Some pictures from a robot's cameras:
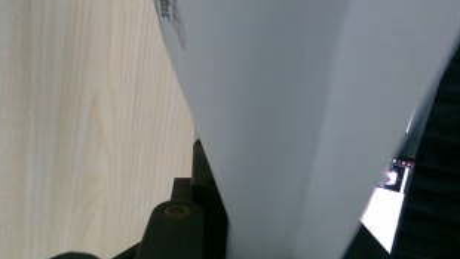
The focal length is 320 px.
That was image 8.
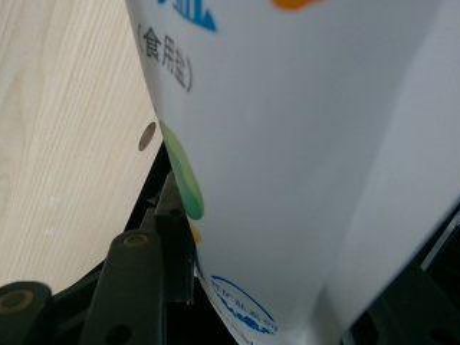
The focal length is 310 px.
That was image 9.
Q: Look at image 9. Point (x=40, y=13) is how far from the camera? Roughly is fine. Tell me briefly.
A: Point (x=40, y=13) appears at a camera distance of 18cm.
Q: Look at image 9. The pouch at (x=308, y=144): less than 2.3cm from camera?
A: no
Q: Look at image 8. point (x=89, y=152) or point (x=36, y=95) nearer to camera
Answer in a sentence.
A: Between point (x=36, y=95) and point (x=89, y=152), the nearer to the camera turns out to be point (x=36, y=95).
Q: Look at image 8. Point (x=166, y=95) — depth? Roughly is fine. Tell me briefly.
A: The estimated depth of point (x=166, y=95) from the camera is 32cm.
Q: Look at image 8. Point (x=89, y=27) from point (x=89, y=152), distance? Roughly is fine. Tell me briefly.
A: distance from point (x=89, y=27) to point (x=89, y=152) is roughly 9cm
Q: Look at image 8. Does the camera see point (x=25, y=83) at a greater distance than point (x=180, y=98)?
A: no
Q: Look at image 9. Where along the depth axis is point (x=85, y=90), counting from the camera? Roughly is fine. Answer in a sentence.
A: Seen from the camera, point (x=85, y=90) lies at a depth of 26cm.
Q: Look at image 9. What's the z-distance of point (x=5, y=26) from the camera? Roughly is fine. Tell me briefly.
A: By my estimate, point (x=5, y=26) is 17cm from the camera.
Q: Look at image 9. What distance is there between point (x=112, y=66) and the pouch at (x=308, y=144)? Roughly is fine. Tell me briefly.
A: From point (x=112, y=66) to the pouch at (x=308, y=144) it is 28cm.
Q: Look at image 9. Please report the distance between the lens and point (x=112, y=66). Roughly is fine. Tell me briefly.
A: Point (x=112, y=66) appears at a camera distance of 29cm.
